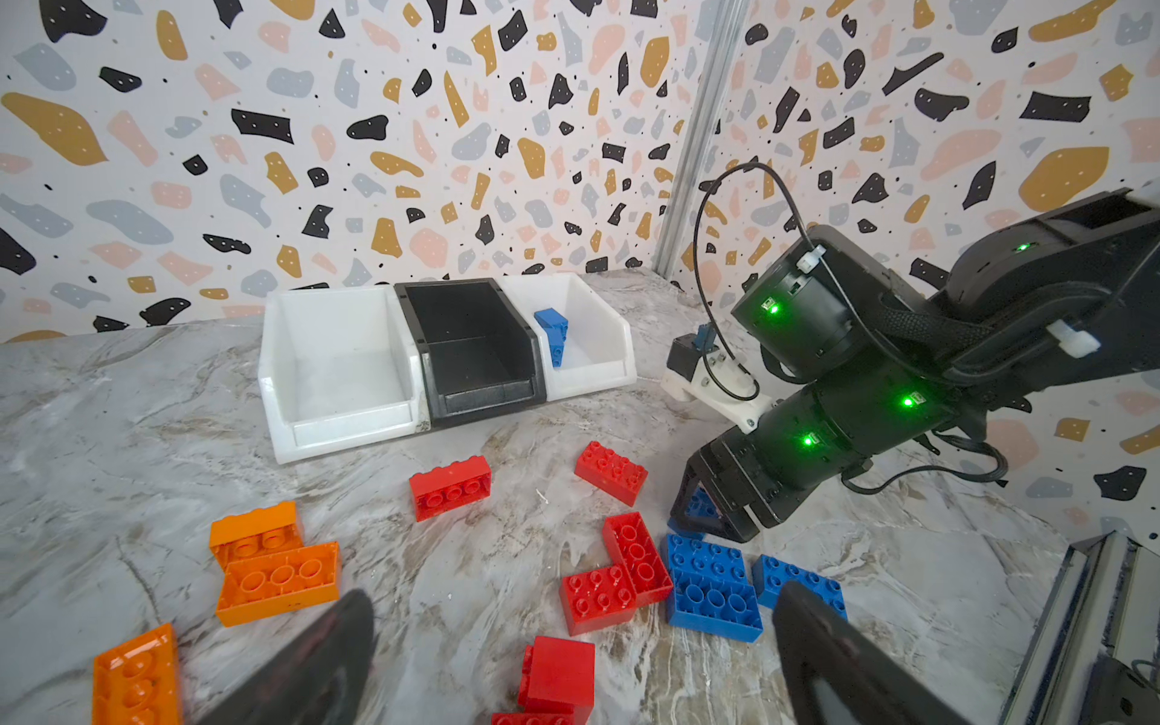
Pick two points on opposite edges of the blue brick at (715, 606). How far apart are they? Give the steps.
True size ≈ 7.1 cm
Opposite edges: (668, 597), (759, 615)
Size in the image = √((759 − 668)² + (615 − 597)²) = 93 px
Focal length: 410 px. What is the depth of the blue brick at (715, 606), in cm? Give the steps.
Depth = focal length × true size / size in the image = 410 × 7.1 / 93 = 31.3 cm
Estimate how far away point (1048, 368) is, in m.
0.172
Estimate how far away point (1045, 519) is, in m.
0.511
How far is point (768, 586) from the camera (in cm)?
32.2
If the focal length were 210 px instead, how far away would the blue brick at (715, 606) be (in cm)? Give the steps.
Depth = focal length × true size / size in the image = 210 × 7.1 / 93 = 16.0 cm
